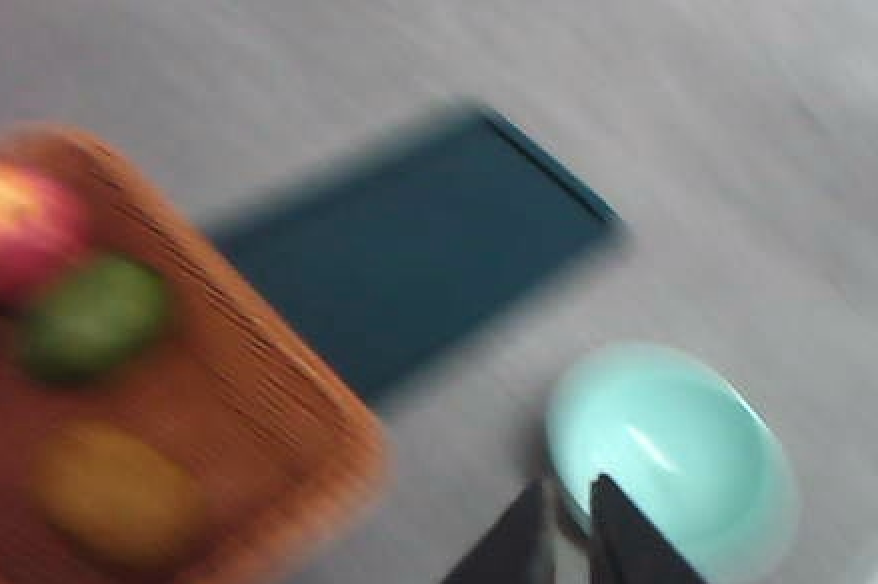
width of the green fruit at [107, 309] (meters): 0.051
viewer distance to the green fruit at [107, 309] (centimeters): 46.4
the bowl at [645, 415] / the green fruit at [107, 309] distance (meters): 0.294
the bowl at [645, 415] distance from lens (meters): 0.532
